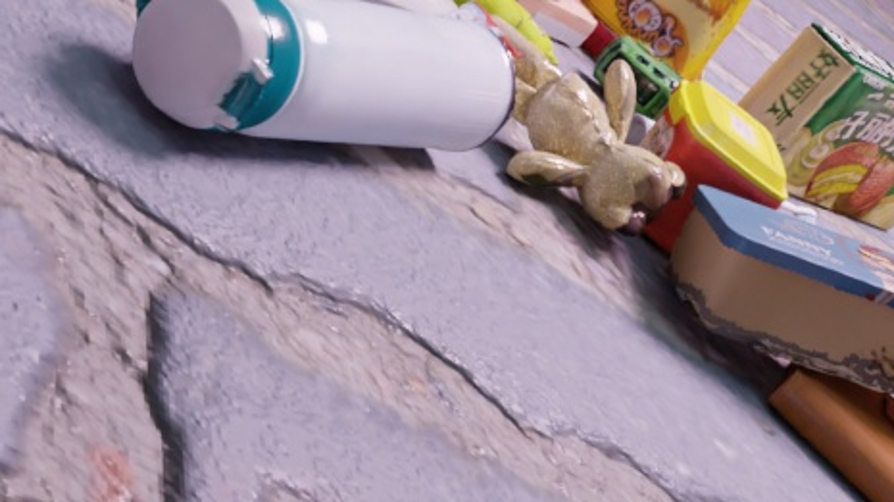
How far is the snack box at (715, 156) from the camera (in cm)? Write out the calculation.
Edges: (673, 91), (673, 245)
Real size ≈ 9.0 cm
Size in pixels = 245 - 91 = 154 px
Focal length ≈ 1760 px
Distance = focal length · real size / size in pixels = 1760 · 9.0 / 154 = 102.9 cm
